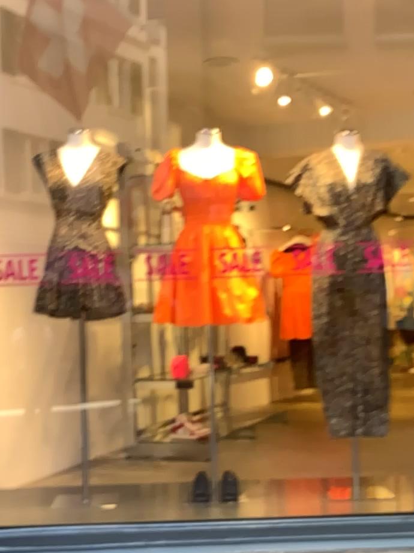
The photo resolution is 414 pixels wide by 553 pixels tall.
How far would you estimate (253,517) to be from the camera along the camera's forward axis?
412 centimetres

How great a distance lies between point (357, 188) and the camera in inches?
178

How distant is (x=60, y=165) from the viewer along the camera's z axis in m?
4.46

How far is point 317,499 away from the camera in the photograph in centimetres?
439

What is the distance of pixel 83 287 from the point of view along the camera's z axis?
4154 mm

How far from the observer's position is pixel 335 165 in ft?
14.9

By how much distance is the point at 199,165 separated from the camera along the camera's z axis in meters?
4.47

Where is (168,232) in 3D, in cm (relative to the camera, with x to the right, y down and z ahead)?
(-17, -19, 442)

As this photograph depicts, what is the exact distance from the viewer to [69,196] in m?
4.45

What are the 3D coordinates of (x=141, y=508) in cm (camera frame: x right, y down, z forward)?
(-29, 103, 425)

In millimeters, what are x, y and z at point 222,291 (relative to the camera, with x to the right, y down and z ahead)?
(70, 70, 4385)

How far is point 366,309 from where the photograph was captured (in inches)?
177
